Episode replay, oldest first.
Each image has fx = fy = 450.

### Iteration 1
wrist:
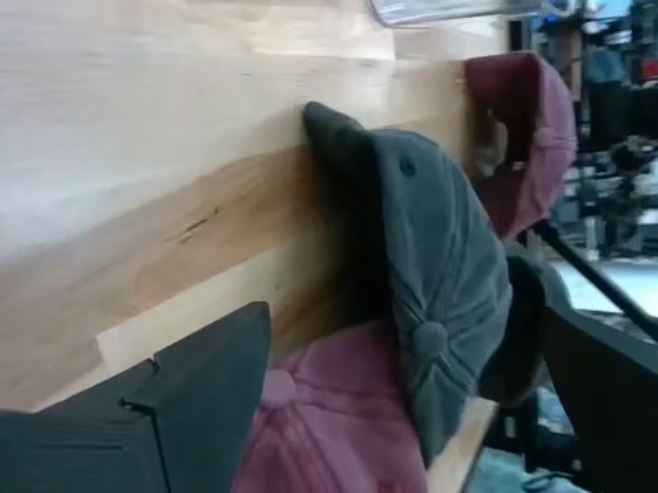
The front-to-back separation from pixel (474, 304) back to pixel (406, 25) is 5in.
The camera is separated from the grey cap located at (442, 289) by 7in.

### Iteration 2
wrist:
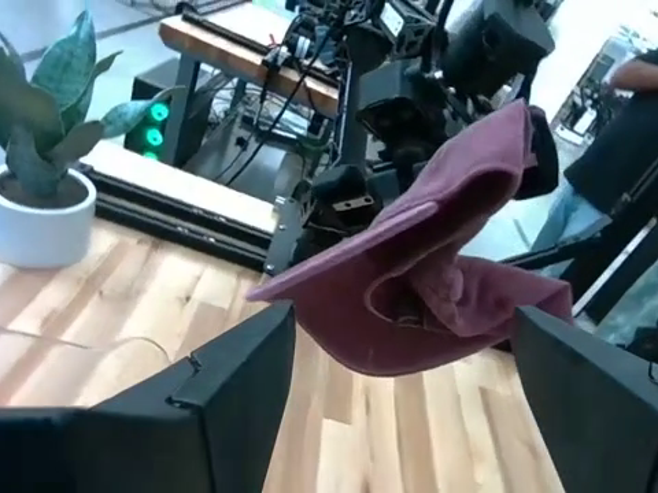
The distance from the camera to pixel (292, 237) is 27in.
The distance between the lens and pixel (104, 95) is 111in.
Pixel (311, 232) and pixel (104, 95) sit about 107in from each other.
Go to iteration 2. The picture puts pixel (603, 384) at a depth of 3in.
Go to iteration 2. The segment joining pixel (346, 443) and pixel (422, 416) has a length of 5in.

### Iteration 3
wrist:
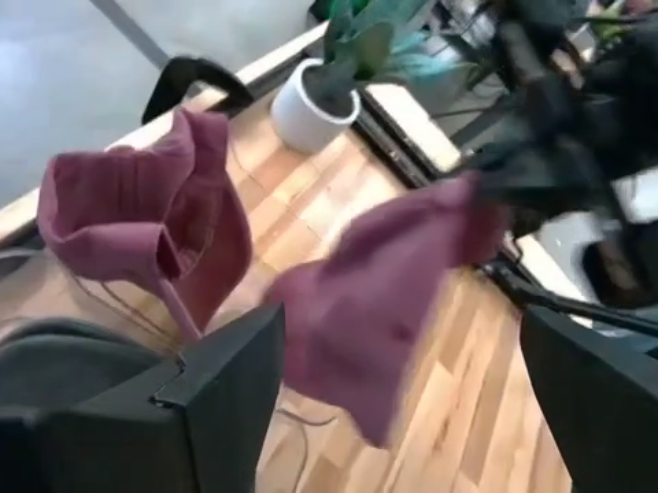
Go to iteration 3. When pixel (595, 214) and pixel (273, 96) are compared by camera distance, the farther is pixel (273, 96).
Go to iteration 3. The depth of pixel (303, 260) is 21in.
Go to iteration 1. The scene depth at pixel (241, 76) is 8in.
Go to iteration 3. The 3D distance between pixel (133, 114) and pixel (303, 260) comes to 46in.
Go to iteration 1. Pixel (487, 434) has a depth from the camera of 23in.
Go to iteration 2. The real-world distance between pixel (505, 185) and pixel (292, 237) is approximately 21in.
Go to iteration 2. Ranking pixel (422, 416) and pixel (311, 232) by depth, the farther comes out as pixel (311, 232).
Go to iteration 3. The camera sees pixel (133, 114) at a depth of 58in.
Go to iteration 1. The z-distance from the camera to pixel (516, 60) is 16in.
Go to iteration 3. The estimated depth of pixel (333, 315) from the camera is 10in.
